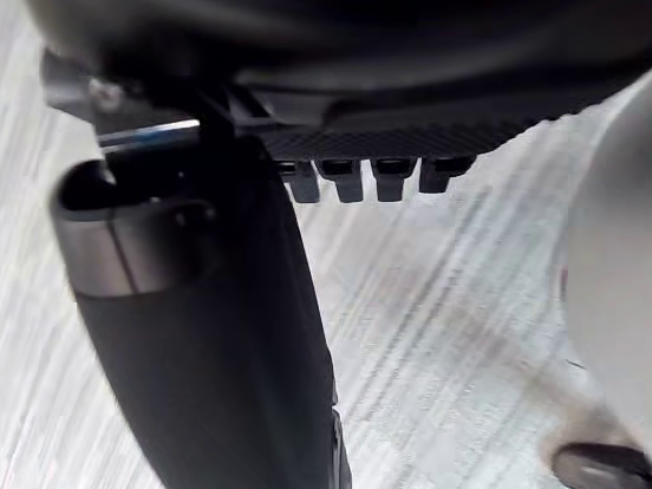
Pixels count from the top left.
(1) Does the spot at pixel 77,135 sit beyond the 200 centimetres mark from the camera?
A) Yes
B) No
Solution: B
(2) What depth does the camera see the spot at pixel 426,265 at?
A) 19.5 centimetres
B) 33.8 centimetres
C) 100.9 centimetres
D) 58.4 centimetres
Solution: D
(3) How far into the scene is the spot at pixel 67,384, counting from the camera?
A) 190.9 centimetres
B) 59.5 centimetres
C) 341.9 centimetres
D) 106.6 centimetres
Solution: D
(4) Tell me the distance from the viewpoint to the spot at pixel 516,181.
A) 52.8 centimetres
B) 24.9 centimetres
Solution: A
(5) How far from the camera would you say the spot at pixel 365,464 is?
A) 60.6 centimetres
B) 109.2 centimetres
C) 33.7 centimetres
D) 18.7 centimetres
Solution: A
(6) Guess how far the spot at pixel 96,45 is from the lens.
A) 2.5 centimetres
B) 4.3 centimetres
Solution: B
